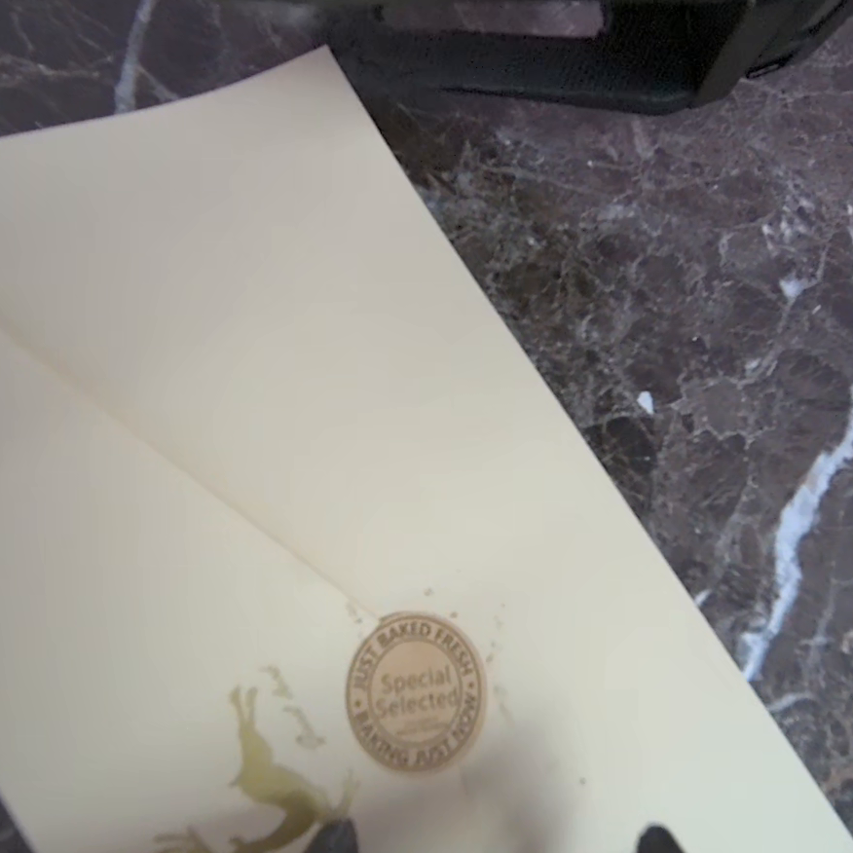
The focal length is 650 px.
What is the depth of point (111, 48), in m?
0.111
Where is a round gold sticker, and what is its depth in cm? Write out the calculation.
Position in the image: (416, 692)
Edges: (346, 693), (487, 693)
Size in the image = 487 - 346 = 141 px
Real size ≈ 2.1 cm
Distance = focal length * real size / size in the image = 650 * 2.1 / 141 = 9.7 cm
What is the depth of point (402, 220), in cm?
12.2
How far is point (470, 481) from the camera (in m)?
0.114
